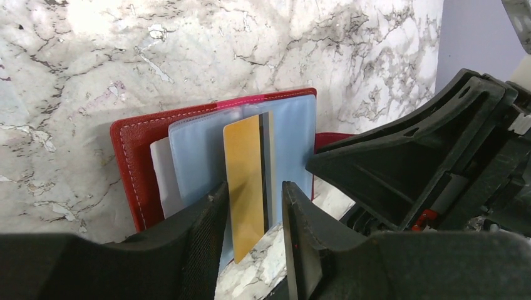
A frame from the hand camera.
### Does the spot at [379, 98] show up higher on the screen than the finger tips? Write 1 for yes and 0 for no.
1

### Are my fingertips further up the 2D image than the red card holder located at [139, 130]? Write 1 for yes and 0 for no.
0

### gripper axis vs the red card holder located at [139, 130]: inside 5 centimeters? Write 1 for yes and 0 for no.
0

